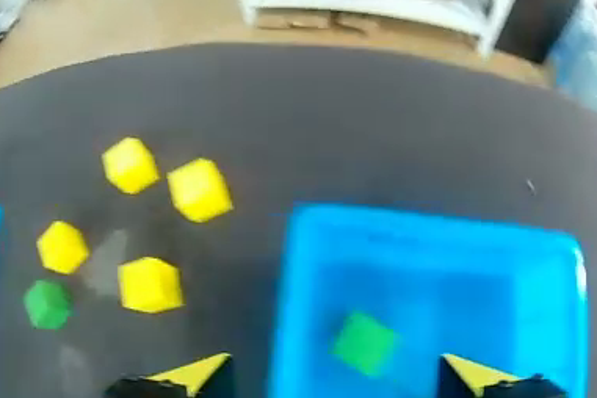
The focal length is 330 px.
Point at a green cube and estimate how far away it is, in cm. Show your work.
Pixel: (365, 343)
Edge pixels: (340, 332), (389, 356)
Size in pixels = √((389 − 340)² + (356 − 332)²) = 55 px
Actual size ≈ 3.2 cm
Depth = focal length × actual size / size in pixels = 330 × 3.2 / 55 = 19.2 cm
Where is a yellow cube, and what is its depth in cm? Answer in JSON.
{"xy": [199, 190], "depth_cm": 21.1}
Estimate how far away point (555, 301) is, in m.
0.18
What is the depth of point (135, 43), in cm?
125.9
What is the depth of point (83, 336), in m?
0.20
